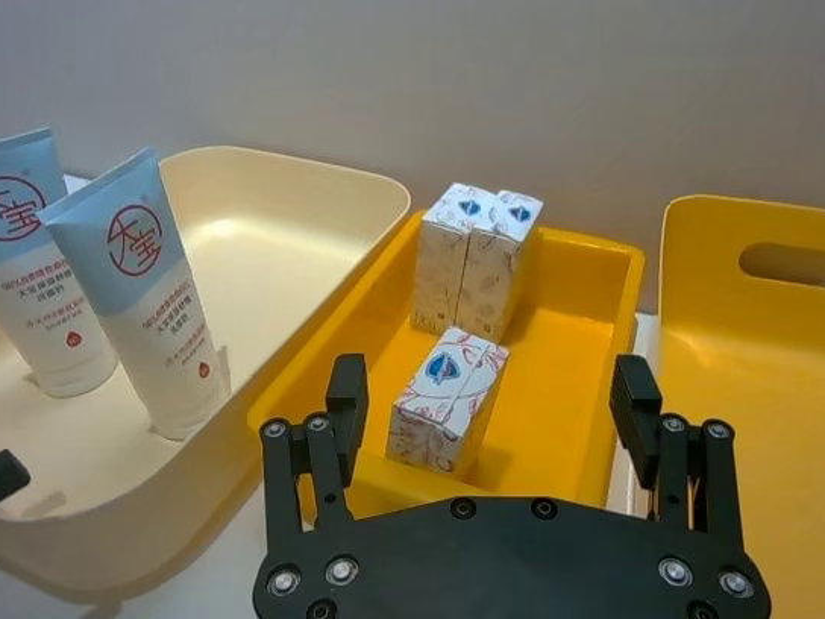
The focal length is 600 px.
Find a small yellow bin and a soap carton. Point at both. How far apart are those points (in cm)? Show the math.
Small yellow bin: pixel (548, 445), depth ≈ 37.7 cm
Soap carton: pixel (443, 410), depth ≈ 26.8 cm
Gap across the image ≈ 8.2 cm
Depth gap = 37.7 - 26.8 = 10.9 cm
Distance = √(gap across the image² + depth gap²) = √(8.2² + 10.9²) = 13.6 cm
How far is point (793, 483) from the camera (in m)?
0.36
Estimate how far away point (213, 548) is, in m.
0.32
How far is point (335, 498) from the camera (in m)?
0.13
